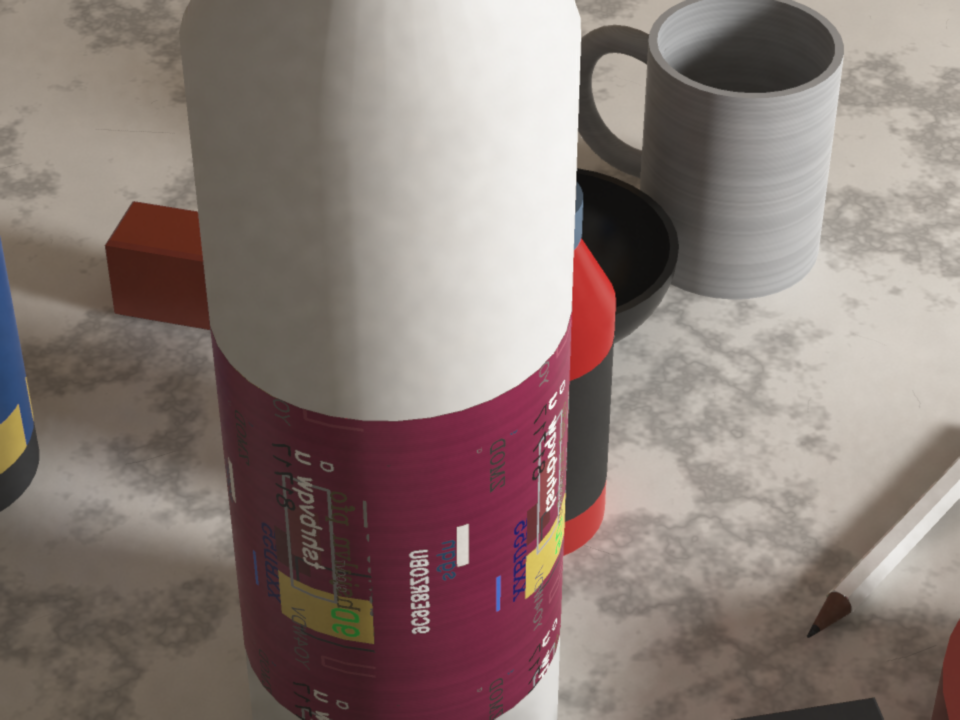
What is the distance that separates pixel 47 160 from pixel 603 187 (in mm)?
220

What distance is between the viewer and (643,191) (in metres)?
0.77

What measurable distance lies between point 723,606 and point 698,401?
9.3 centimetres

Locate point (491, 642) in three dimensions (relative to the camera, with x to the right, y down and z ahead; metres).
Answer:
(0.003, 0.072, 0.556)

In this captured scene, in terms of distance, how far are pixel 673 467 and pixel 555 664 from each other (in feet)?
0.41

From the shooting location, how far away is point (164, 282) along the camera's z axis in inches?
29.46

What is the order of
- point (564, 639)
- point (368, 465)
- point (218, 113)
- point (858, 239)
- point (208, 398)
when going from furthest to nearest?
1. point (858, 239)
2. point (208, 398)
3. point (564, 639)
4. point (368, 465)
5. point (218, 113)

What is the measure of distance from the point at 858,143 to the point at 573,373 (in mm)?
261

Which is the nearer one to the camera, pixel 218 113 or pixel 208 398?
pixel 218 113

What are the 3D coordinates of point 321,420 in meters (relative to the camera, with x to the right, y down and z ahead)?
(-0.036, 0.014, 0.499)

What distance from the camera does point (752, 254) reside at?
2.490ft

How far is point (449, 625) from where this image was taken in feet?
1.79

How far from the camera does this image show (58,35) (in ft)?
2.96

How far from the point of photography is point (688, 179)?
745 millimetres

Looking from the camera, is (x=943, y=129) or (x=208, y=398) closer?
(x=208, y=398)

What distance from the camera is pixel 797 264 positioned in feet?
2.53

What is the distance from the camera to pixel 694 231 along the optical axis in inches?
29.81

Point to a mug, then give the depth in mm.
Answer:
(728,143), 729 mm
